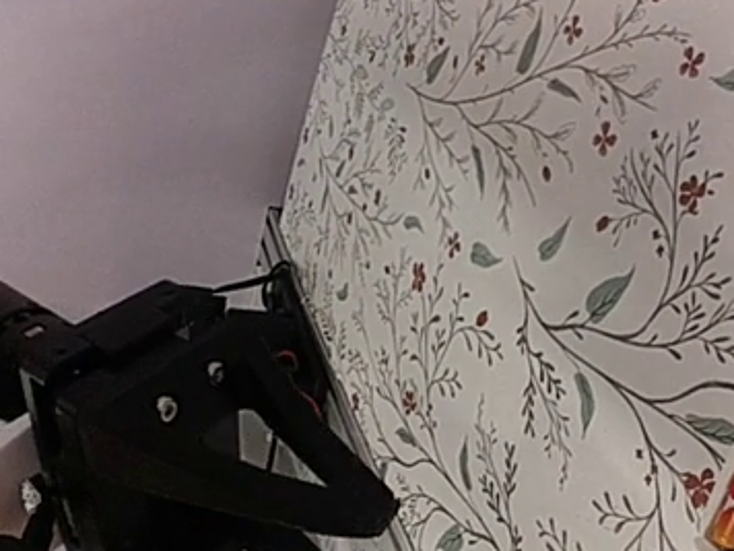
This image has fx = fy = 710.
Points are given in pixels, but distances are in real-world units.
Pixel [324, 21] lies at a distance from pixel [419, 128] of about 329 mm.
The distance from pixel [227, 112] to pixel [114, 426] is 625 mm.
The estimated depth of pixel [149, 279] from the camera is 831 mm.
Of the two, pixel [409, 448] and pixel [114, 426], the one nearest the camera is pixel [114, 426].
